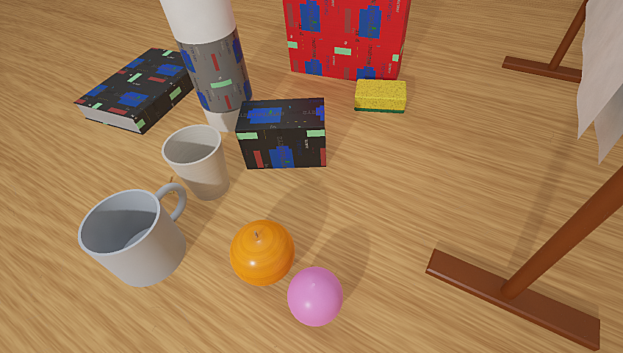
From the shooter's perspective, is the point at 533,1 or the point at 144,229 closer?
the point at 144,229

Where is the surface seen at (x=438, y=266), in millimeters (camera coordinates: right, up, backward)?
(140, -99, -350)

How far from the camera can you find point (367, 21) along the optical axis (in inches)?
20.62

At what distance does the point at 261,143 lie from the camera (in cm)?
43.9

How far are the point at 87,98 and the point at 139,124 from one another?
0.422 feet

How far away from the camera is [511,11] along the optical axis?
76.6cm

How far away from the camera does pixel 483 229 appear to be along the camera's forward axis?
0.39 m

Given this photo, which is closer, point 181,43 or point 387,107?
point 181,43

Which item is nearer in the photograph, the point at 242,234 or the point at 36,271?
the point at 242,234

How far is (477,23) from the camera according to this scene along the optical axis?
73.8 centimetres

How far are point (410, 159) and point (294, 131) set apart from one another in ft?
0.59

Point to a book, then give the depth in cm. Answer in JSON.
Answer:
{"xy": [139, 92], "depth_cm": 57.4}

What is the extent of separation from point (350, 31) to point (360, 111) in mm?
137

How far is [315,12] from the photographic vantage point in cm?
54.5

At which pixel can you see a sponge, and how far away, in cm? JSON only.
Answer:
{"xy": [380, 95], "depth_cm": 53.0}

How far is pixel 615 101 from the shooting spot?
28.3 cm

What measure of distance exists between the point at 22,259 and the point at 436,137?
23.56 inches

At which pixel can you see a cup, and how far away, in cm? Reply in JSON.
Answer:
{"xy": [204, 170], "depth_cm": 39.3}

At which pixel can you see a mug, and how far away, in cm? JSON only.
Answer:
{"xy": [127, 227], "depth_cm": 39.7}

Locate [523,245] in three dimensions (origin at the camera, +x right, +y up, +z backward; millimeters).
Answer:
(249, -81, -373)

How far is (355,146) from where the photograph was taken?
498 millimetres
